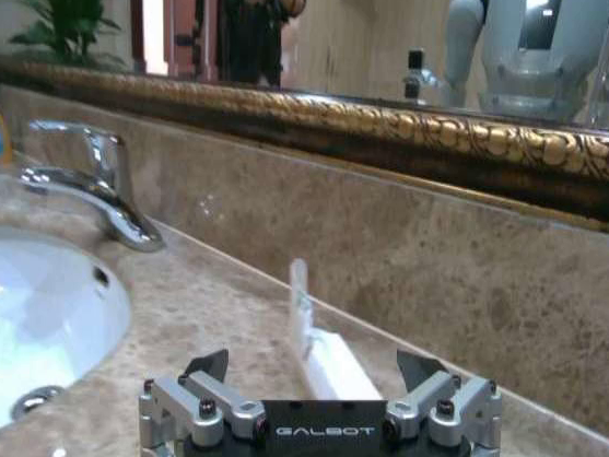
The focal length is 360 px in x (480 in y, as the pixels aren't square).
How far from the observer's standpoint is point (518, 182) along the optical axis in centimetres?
29.8

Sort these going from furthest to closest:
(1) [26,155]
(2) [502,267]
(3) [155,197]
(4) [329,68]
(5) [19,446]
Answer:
(4) [329,68] → (1) [26,155] → (3) [155,197] → (2) [502,267] → (5) [19,446]

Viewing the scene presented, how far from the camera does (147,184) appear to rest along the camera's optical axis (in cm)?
59.8

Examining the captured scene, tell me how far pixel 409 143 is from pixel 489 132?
6.7cm

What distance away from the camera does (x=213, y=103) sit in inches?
18.66

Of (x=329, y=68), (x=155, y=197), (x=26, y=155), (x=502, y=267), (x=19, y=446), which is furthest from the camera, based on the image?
(x=329, y=68)

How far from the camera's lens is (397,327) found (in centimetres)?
37.5

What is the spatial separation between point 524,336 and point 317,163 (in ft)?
0.777

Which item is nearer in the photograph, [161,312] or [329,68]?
[161,312]

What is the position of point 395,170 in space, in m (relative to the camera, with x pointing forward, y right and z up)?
(0.359, 0.090, 0.043)

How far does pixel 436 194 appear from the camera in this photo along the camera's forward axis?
337 millimetres

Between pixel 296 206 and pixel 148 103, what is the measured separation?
12.05 inches

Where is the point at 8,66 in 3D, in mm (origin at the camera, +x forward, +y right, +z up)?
(831, -700, 288)

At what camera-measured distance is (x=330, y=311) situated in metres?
0.410

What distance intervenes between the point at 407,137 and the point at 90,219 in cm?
50.7

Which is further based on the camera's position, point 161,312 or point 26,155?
point 26,155

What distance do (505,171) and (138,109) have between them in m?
0.540

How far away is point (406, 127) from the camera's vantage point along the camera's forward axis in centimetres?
33.3

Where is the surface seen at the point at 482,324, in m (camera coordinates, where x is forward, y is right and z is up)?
(0.328, 0.163, -0.066)

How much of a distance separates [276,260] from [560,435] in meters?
0.311

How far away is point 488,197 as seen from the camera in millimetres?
315

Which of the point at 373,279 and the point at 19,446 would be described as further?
the point at 373,279

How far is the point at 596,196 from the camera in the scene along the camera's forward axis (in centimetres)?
27.1
